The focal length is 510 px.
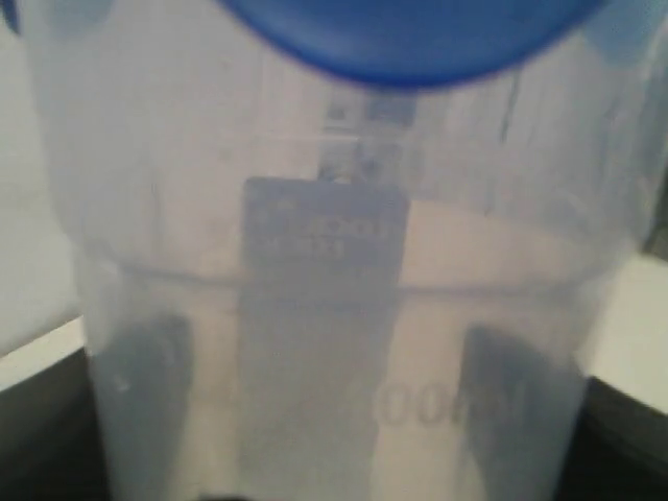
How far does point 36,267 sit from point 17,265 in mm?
16

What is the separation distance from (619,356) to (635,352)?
0.86 inches

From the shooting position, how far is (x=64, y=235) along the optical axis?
1.451ft

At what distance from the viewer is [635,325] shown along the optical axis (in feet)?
1.746

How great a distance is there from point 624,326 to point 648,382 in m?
0.091

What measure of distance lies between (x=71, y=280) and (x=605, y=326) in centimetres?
51.6

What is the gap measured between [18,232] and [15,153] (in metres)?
0.062

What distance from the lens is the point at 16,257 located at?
0.407 metres

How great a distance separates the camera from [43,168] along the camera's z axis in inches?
16.13

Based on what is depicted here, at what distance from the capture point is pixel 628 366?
466mm

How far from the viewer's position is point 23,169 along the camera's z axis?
15.57 inches

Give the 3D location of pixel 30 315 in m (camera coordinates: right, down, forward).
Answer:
(-0.250, 0.074, 0.431)

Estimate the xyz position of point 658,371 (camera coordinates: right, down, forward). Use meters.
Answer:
(0.291, 0.129, 0.463)

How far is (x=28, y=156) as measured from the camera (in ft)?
1.299

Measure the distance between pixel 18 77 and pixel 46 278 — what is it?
6.45 inches

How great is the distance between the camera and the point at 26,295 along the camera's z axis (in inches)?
16.68

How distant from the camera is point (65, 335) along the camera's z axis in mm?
439

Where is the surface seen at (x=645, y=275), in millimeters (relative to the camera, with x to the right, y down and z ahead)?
(386, 59, 640)

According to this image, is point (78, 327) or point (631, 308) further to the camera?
point (631, 308)
